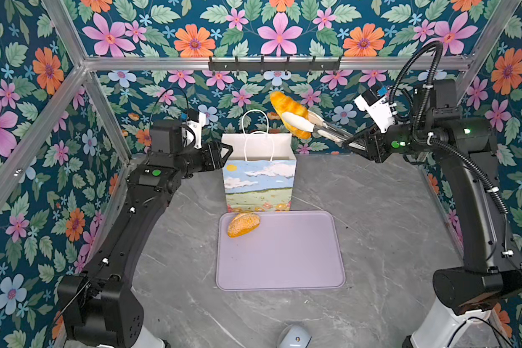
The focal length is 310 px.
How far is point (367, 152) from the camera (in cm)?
64.5
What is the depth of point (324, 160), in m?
1.220
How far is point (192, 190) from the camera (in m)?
1.136
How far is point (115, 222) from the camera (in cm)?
50.3
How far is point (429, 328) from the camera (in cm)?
61.0
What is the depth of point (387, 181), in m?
1.149
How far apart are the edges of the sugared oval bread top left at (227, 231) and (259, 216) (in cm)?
11.2
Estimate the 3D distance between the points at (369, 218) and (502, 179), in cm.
38.4
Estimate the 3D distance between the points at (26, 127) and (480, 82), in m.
1.277
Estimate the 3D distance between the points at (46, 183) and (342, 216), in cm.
89.4
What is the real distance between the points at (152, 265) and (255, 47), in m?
0.733
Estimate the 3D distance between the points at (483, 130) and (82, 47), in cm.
103.4
